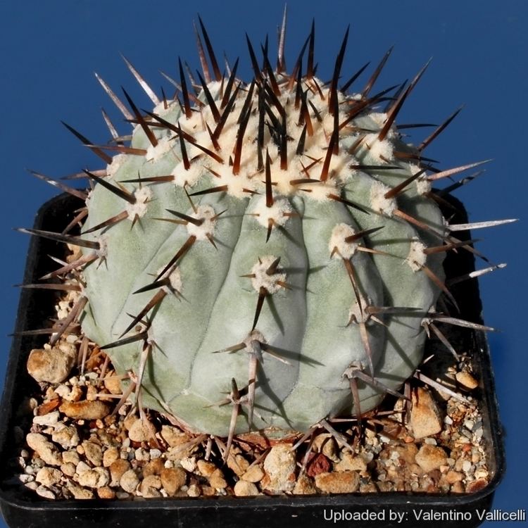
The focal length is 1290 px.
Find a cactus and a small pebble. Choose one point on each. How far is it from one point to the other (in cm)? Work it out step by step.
Cactus: at (261, 246), depth ≈ 24.0 cm
Small pebble: at (424, 415), depth ≈ 28.7 cm
Gap in the image plane ≈ 5.2 cm
Depth gap = 28.7 - 24.0 = 4.7 cm
Straight-line distance = √(gap in the image plane² + depth gap²) = √(5.2² + 4.7²) = 7.0 cm
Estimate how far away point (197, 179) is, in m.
0.247
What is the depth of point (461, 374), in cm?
30.5
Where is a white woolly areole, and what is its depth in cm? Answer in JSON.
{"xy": [272, 211], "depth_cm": 23.9}
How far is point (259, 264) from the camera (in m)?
0.238
